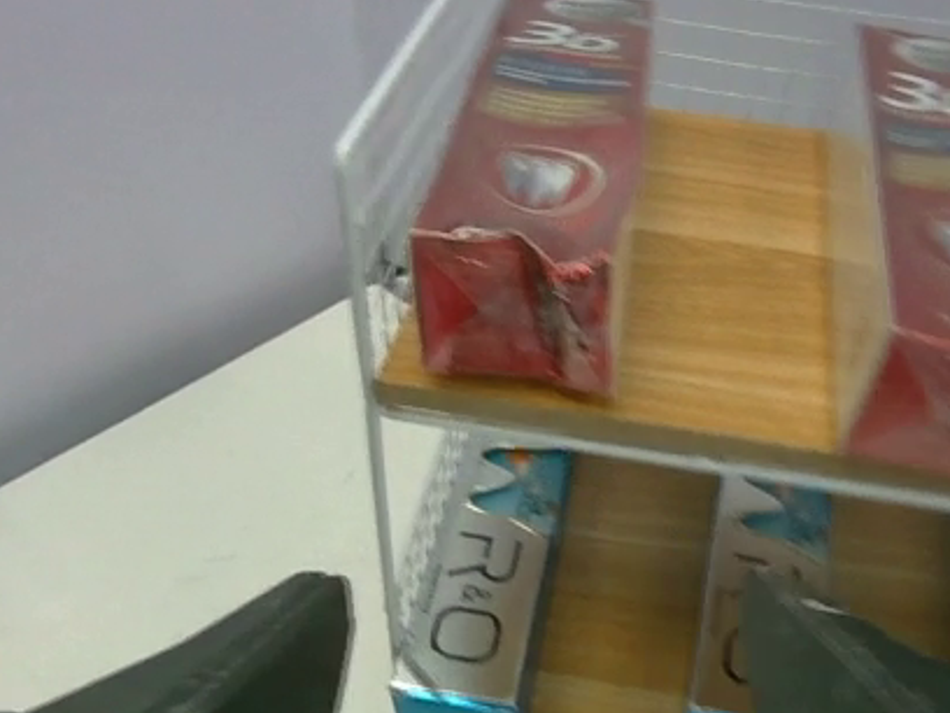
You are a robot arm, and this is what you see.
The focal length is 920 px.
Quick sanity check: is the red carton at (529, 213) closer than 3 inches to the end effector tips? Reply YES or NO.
NO.
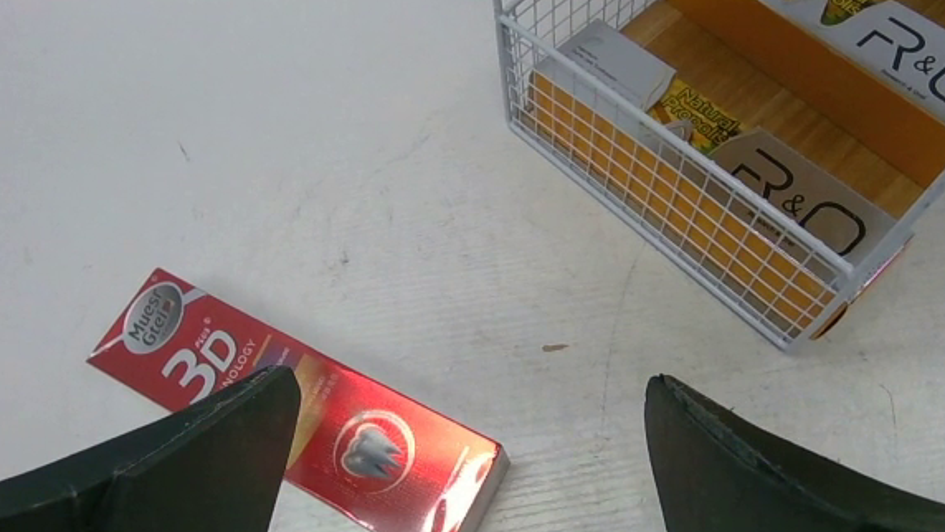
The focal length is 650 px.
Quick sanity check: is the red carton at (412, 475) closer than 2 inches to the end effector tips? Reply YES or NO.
NO.
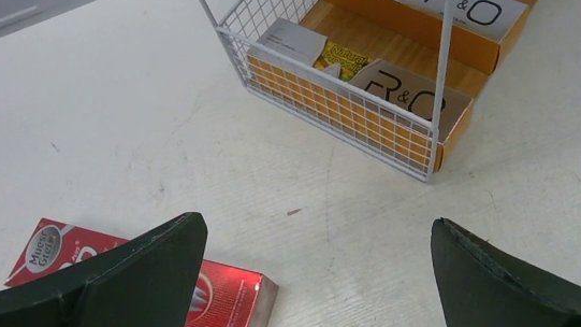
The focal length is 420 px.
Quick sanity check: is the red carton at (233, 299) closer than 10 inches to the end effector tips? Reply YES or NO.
YES.
